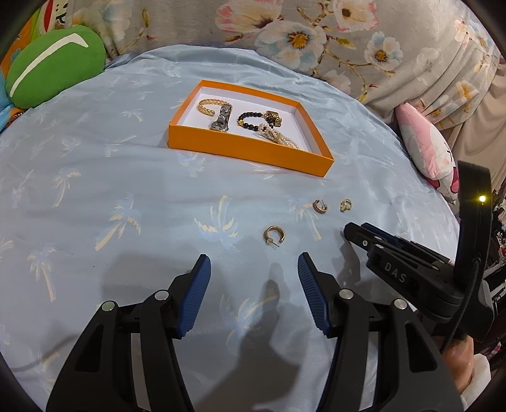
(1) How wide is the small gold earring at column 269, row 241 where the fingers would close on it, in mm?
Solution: ~18 millimetres
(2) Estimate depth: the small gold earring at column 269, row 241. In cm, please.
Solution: ~16.3 centimetres
